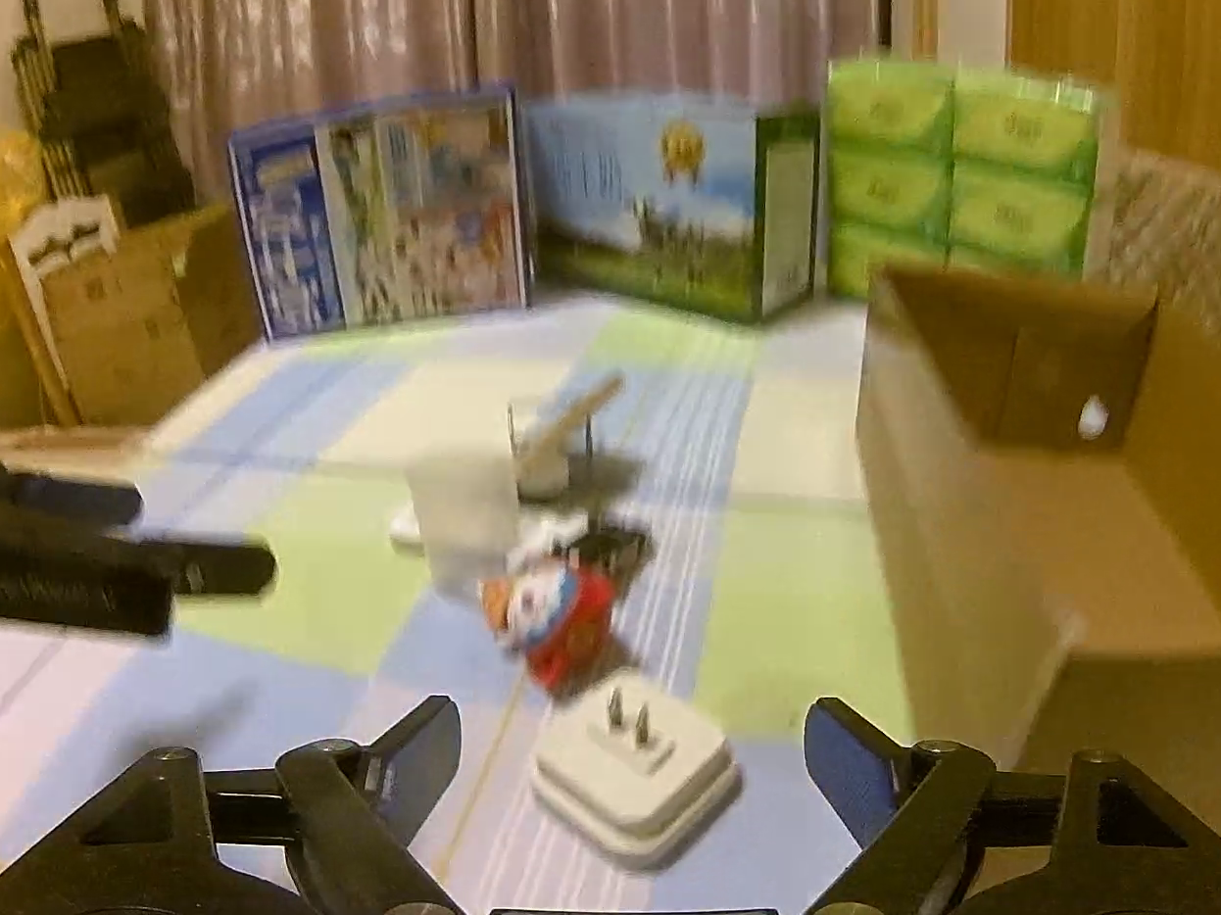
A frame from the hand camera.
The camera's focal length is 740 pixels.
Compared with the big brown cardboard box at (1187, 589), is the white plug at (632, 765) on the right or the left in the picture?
left
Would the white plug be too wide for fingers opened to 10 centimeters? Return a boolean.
false
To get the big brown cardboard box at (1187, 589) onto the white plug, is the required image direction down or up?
down
